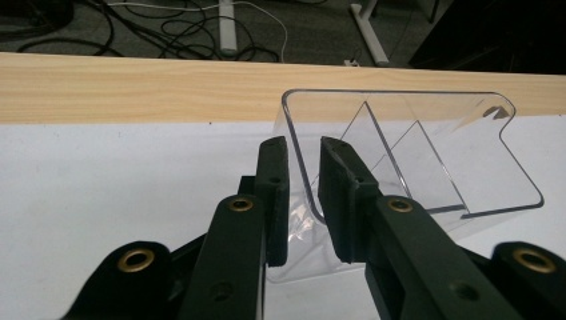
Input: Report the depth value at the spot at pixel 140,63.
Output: Somewhere near 0.281 m.
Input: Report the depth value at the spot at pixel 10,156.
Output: Somewhere near 0.185 m.
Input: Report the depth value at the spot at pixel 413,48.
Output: Somewhere near 1.577 m.
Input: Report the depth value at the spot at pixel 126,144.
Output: Somewhere near 0.207 m.
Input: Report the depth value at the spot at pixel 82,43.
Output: Somewhere near 1.154 m.
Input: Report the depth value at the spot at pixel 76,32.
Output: Somewhere near 1.184 m.
